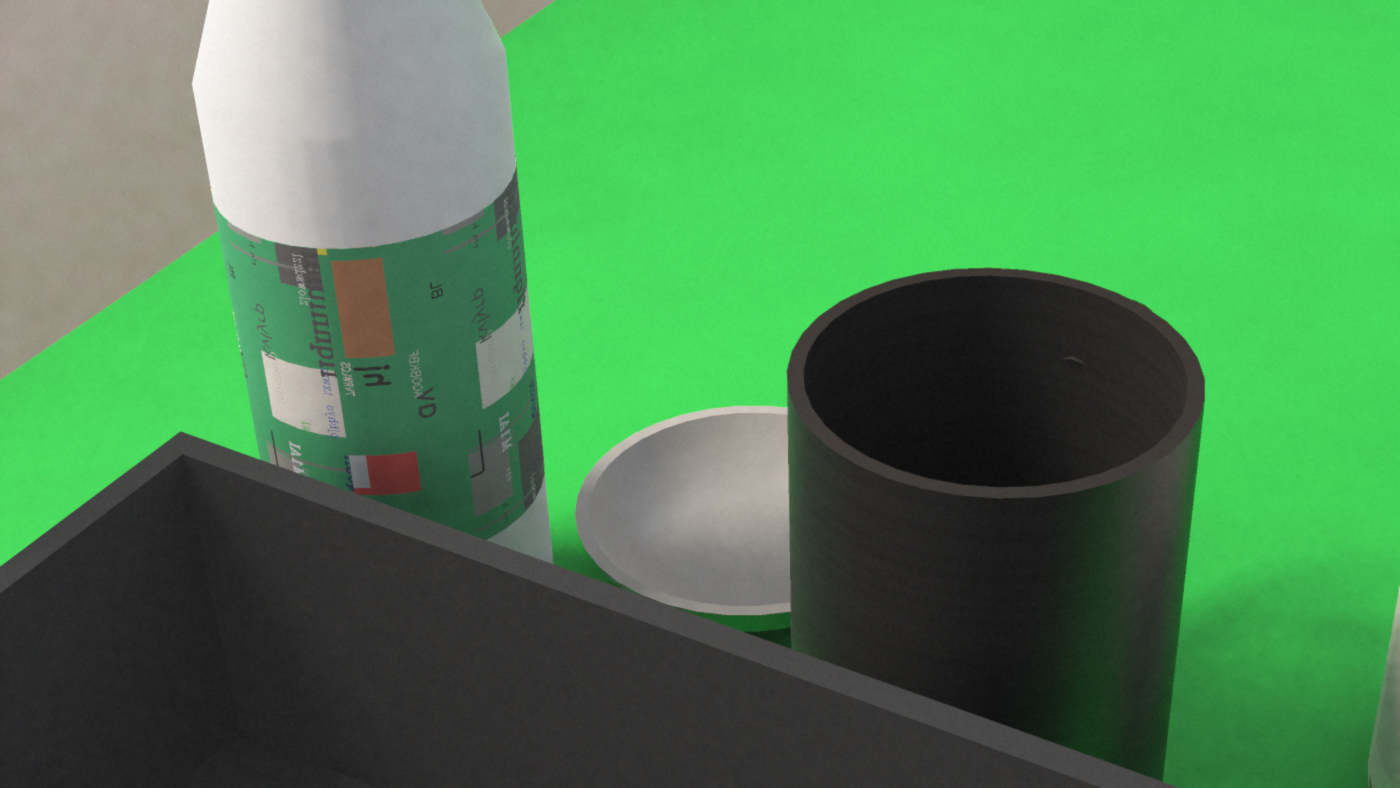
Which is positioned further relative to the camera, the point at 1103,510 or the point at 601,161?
the point at 601,161

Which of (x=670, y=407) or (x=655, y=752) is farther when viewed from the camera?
(x=670, y=407)

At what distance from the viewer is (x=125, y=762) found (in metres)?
0.44

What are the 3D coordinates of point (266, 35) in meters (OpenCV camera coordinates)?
(-0.078, -0.065, 0.398)

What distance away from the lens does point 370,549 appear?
1.356ft

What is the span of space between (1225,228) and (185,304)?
0.973 ft

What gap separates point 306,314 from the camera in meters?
0.42

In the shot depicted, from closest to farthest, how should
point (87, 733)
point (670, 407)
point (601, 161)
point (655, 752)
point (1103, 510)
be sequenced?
point (1103, 510) < point (655, 752) < point (87, 733) < point (670, 407) < point (601, 161)

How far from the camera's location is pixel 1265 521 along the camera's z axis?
52.1cm

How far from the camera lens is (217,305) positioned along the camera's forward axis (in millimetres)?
620

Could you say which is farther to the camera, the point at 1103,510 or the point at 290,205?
the point at 290,205

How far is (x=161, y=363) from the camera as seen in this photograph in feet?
1.96

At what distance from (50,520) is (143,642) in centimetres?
11.7

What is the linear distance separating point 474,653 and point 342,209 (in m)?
0.09

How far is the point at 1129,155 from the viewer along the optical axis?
673 millimetres

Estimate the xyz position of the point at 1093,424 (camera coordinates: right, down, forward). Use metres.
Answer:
(0.077, 0.006, 0.431)

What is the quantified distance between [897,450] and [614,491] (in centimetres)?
9.6

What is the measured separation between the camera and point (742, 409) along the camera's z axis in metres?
0.53

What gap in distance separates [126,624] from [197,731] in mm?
39

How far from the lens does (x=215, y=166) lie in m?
0.42

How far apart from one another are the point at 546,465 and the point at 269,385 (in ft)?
0.40

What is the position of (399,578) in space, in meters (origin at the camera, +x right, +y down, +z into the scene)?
(-0.056, 0.034, 0.413)

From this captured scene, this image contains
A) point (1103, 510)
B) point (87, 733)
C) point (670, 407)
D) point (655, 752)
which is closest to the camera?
point (1103, 510)
